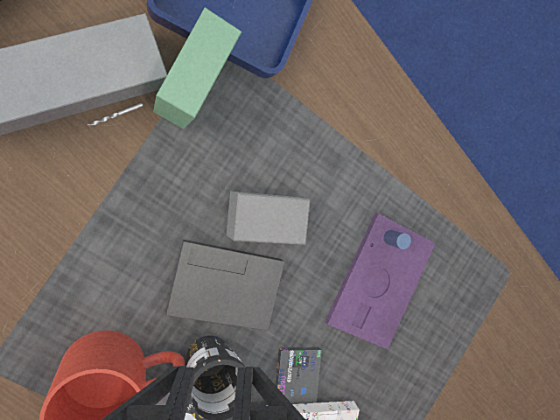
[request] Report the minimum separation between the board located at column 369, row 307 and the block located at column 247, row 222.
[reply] 2.9 in.
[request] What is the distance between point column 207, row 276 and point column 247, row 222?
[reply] 2.8 in.
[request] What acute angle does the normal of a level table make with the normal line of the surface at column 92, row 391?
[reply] 0 deg.
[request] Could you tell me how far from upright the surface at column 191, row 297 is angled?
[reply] 90 deg.
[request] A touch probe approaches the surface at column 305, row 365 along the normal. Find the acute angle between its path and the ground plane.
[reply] 90 deg.
